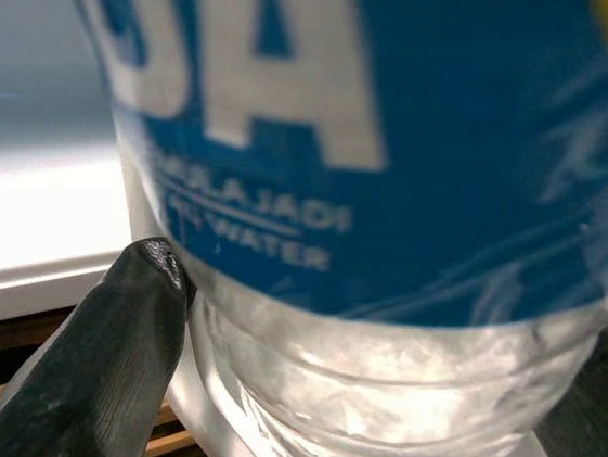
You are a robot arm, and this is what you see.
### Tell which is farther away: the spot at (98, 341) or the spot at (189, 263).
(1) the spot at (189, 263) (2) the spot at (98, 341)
1

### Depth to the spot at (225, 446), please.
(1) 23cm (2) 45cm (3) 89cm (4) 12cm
4

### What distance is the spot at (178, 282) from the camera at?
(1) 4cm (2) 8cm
2

